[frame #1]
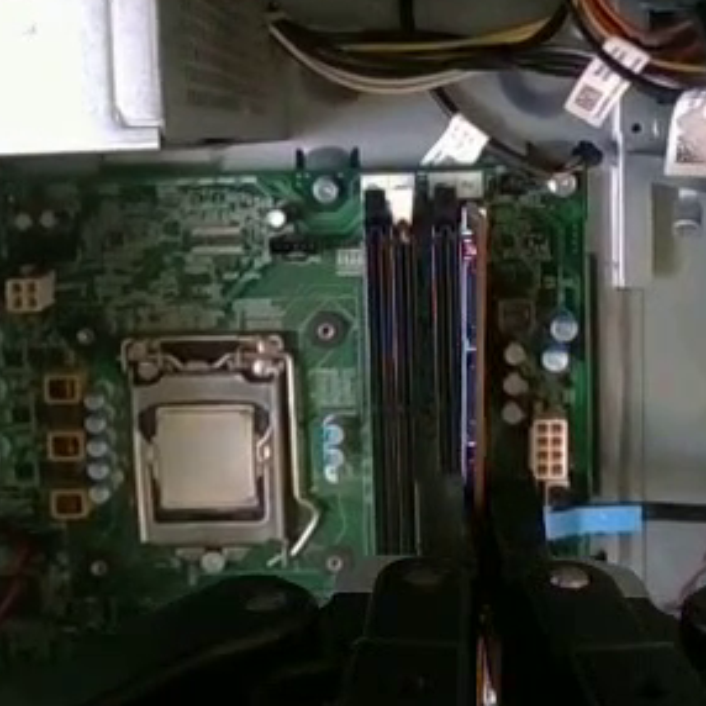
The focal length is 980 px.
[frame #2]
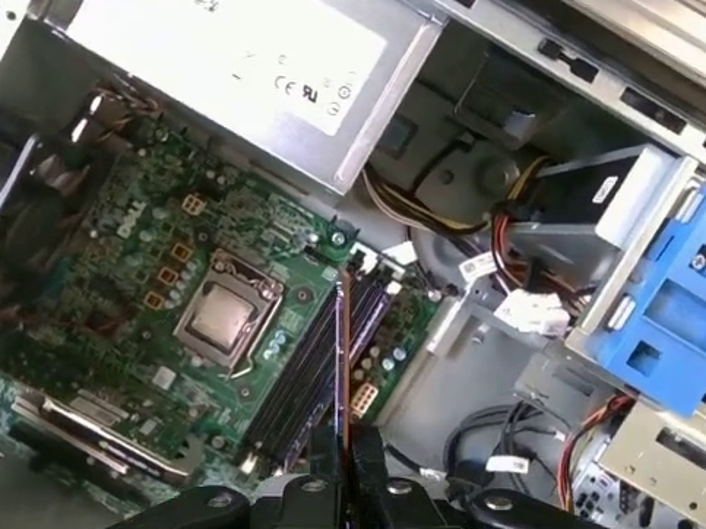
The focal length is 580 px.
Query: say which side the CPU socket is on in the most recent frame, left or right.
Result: Left.
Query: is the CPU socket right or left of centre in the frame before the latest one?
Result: Left.
